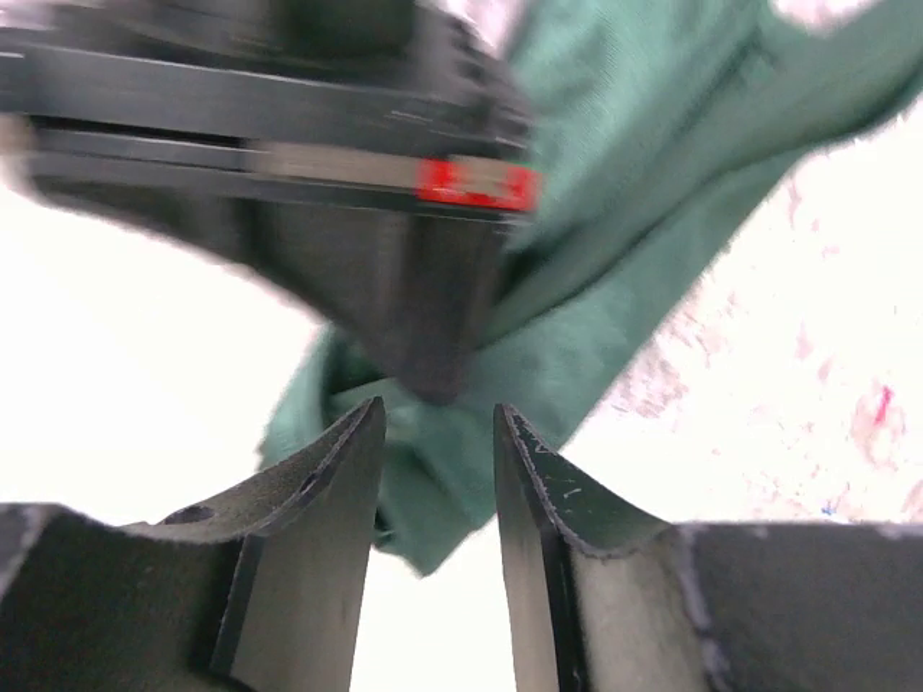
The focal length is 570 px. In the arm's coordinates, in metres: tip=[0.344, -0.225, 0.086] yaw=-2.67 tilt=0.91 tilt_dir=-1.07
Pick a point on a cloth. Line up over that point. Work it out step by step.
Cloth: pixel (678, 107)
Where the gripper would land: (443, 409)
Offset right in the picture ≈ 0.085 m
Offset up in the picture ≈ 0.112 m
Picture right, in the arm's axes = (cos(yaw), sin(yaw)) = (cos(-2.67), sin(-2.67)) = (-0.891, -0.454)
Picture up, in the arm's axes = (-sin(yaw), cos(yaw)) = (0.454, -0.891)
Move = offset right × picture right + offset up × picture up = 0.085 × (-0.891, -0.454) + 0.112 × (0.454, -0.891) = (-0.025, -0.138) m
New position = tip + move = (0.344, -0.225) + (-0.025, -0.138) = (0.319, -0.363) m
Distance to move = √((-0.025)² + (-0.138)²) = 0.140 m
Lined up to begin with (within 0.02 m)? 0.140 ≥ 0.02, so no
